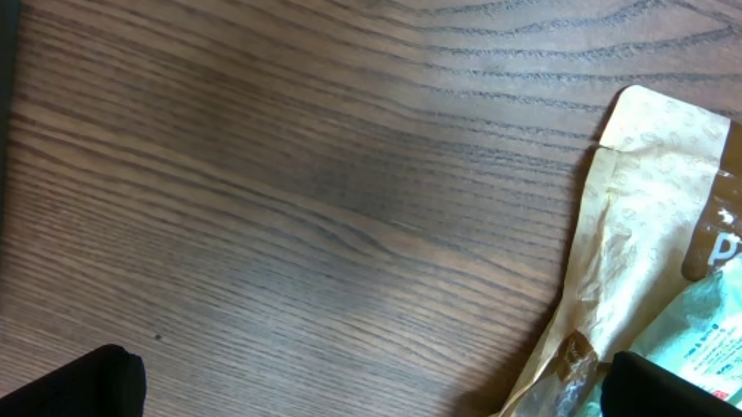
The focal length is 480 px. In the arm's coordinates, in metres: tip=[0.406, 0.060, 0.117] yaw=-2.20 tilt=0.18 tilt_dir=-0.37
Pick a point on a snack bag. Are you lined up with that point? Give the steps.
Snack bag: pixel (703, 196)
Where the gripper would land: (377, 204)
Offset right in the image ≈ 0.131 m
Offset up in the image ≈ 0.011 m
Image right, in the arm's axes = (cos(yaw), sin(yaw)) = (cos(-2.20), sin(-2.20)) = (-0.589, -0.808)
Image up, in the arm's axes = (-sin(yaw), cos(yaw)) = (0.808, -0.589)
Move = offset right × image right + offset up × image up = 0.131 × (-0.589, -0.808) + 0.011 × (0.808, -0.589) = (-0.068, -0.112) m
Target = tip + move = (0.406, 0.060) + (-0.068, -0.112) = (0.338, -0.052) m
Distance to move = √((-0.068)² + (-0.112)²) = 0.131 m
Lined up (within 0.02 m)? 0.131 ≥ 0.02, so no
